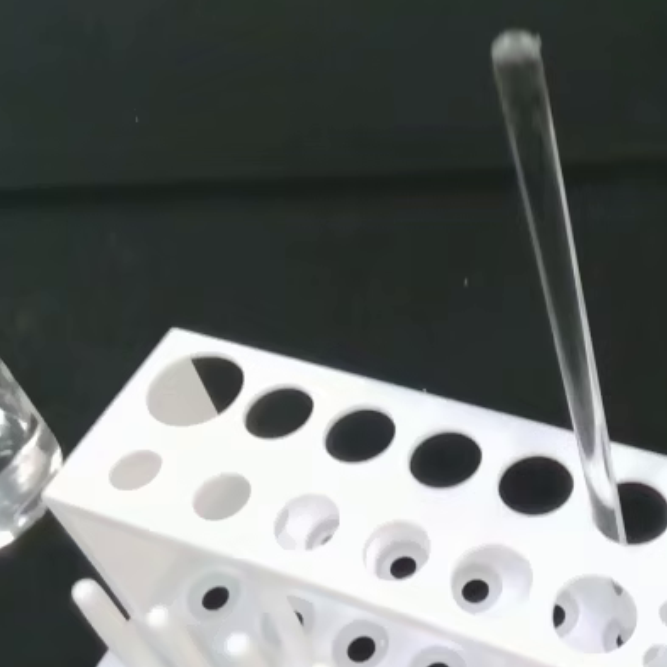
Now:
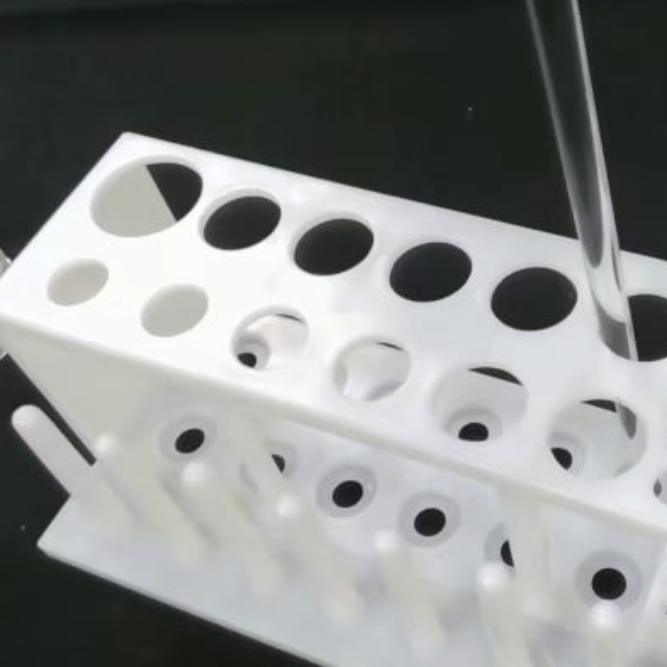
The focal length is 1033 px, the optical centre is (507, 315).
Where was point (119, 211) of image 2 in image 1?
[168, 399]
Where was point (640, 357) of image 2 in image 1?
[628, 539]
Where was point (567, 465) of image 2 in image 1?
[562, 622]
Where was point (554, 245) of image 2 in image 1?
[552, 436]
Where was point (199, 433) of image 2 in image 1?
[224, 591]
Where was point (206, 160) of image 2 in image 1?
[245, 355]
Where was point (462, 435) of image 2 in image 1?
[466, 595]
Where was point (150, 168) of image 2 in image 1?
[195, 362]
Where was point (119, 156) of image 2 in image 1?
[169, 352]
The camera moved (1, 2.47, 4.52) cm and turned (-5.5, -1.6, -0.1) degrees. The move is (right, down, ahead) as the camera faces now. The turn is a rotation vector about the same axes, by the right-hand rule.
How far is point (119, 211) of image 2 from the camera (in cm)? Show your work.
Same point in image 1: (168, 399)
Lens distortion: small
Corrected for the turn = (168, 399) rotated by (5.5, 1.6, 0.1) degrees = (201, 299)
Parallax in y = 299 − 211 = 88 px
Pixels from centre = 299 − 315 = -16 px
Depth = (focal length × move down − pixels from centre × move ahead) / parallax = (1033 × 2.47 − (-16) × 4.52) / 88 = (2551.51 − (-72.32)) / 88 = 2623.83 / 88 = 29.8 cm
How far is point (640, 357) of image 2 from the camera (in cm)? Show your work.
Same point in image 1: (628, 539)
Lens distortion: small
Corrected for the turn = (628, 539) rotated by (5.5, 1.6, 0.1) degrees = (655, 438)
Parallax in y = 438 − 357 = 81 px
Pixels from centre = 438 − 315 = 123 px
Depth = (focal length × move down − pixels from centre × move ahead) / parallax = (1033 × 2.47 − 123 × 4.52) / 81 = (2551.51 − 555.96) / 81 = 1995.55 / 81 = 24.6 cm
